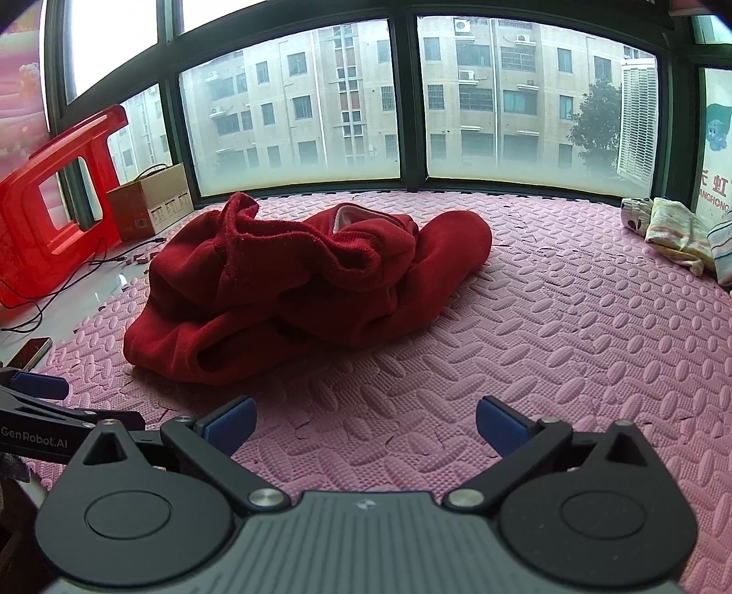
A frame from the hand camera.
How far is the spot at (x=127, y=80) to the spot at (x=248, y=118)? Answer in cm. 46.2 cm
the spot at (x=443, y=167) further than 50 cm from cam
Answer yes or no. yes
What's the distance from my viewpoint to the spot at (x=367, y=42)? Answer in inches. 21.5 in
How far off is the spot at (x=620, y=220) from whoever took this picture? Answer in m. 0.488 m
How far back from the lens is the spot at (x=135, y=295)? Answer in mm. 401 mm
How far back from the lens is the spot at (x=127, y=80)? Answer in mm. 624 mm
